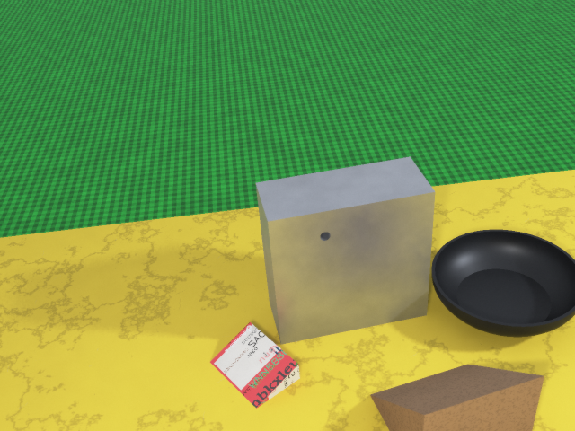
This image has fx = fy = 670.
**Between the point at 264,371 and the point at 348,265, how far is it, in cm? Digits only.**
12

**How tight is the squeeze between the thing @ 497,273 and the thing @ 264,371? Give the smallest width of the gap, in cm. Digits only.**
15

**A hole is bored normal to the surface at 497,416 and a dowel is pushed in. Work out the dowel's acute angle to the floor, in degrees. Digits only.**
0

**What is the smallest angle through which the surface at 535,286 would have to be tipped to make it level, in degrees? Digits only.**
2

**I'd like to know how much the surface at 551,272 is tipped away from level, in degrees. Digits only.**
43

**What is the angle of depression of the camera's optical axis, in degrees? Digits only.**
35

